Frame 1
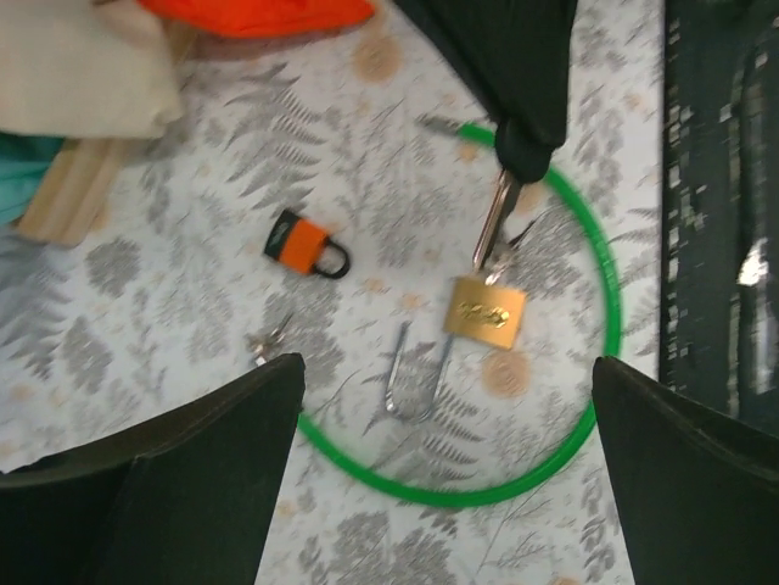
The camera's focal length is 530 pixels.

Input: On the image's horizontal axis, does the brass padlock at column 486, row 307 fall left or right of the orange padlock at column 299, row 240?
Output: right
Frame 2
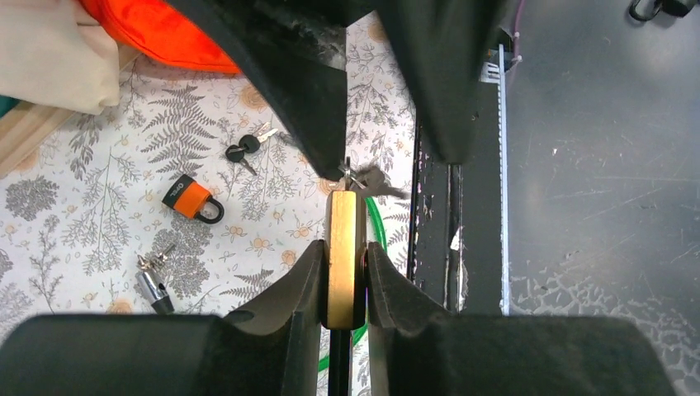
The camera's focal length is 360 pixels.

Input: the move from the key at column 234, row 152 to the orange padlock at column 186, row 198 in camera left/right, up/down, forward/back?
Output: 5.2 centimeters to the left, 6.2 centimeters down, 2.9 centimeters back
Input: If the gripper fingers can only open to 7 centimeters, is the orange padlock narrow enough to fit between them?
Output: yes
